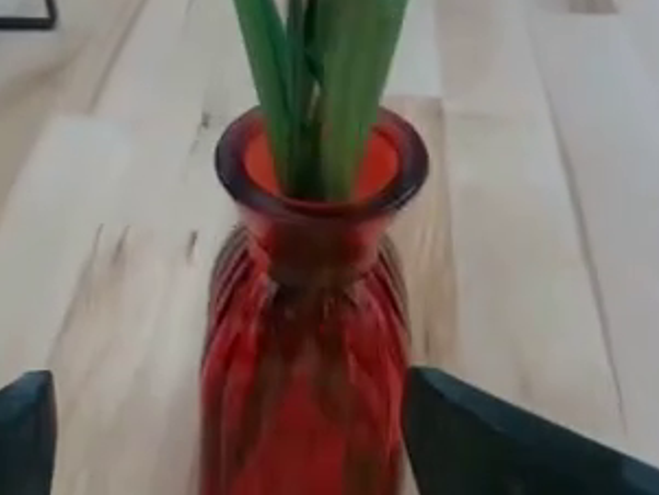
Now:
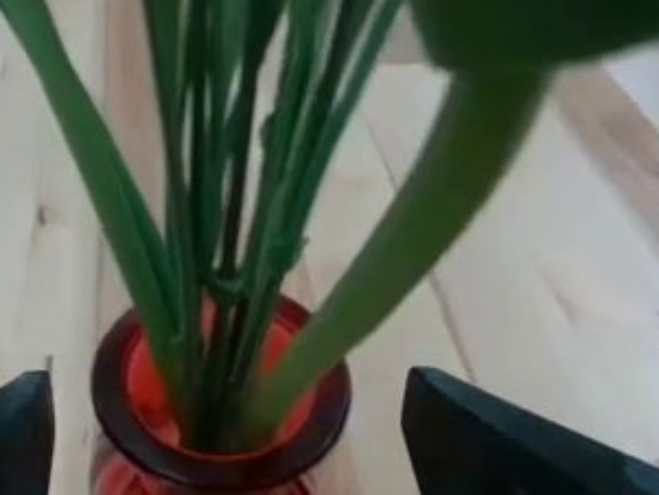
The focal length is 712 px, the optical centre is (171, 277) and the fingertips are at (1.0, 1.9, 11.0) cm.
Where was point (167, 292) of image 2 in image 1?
[284, 81]
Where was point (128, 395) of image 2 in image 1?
[246, 172]
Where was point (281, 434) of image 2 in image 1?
[359, 192]
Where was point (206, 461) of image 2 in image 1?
[299, 203]
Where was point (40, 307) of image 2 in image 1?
[194, 192]
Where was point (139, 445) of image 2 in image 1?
[251, 194]
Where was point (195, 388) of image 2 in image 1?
[295, 159]
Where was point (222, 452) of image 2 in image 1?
[311, 199]
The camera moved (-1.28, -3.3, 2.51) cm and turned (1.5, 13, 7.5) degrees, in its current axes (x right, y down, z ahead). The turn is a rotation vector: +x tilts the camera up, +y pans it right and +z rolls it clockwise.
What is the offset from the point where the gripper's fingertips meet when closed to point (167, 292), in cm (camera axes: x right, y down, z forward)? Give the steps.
Match in image 1: (284, 81)
Lens distortion: small
Without the rotation = (284, 81) rotated by (-1.5, -13, -7.5) degrees = (97, 100)
Parallax in y = 100 − 292 = -192 px
Pixels from centre = 100 − 277 = -177 px
Depth = (focal length × move down − pixels from centre × move ahead) / parallax = (712 × (-3.3) − (-177) × 2.51) / (-192) = (-2349.6 − (-444.27)) / (-192) = -1905.33 / (-192) = 9.9 cm
Right of the camera = (x − centre x) × depth / focal length = (167 − 171) × 9.9 / 712 = -0.1 cm
Down from the camera = (y − centre y) × depth / focal length = (292 − 277) × 9.9 / 712 = 0.2 cm
From the fingertips = (right, down, depth) − fingertips = (-0.1, 0.2, 9.9) − (1.0, 1.9, 11.0) = (-1.1, -1.7, -1.1) cm
Between the fingers? no
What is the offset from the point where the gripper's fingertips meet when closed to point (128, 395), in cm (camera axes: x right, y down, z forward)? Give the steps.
Match in image 1: (246, 172)
Lens distortion: small
Without the rotation = (246, 172) rotated by (-1.5, -13, -7.5) degrees = (71, 192)
Parallax in y = 192 − 395 = -203 px
Pixels from centre = 192 − 277 = -85 px
Depth = (focal length × move down − pixels from centre × move ahead) / parallax = (712 × (-3.3) − (-85) × 2.51) / (-203) = (-2349.6 − (-213.35)) / (-203) = -2136.25 / (-203) = 10.5 cm
Right of the camera = (x − centre x) × depth / focal length = (128 − 171) × 10.5 / 712 = -0.6 cm
Down from the camera = (y − centre y) × depth / focal length = (395 − 277) × 10.5 / 712 = 1.7 cm
From the fingertips = (right, down, depth) − fingertips = (-0.6, 1.7, 10.5) − (1.0, 1.9, 11.0) = (-1.6, -0.2, -0.5) cm
Between the fingers? yes
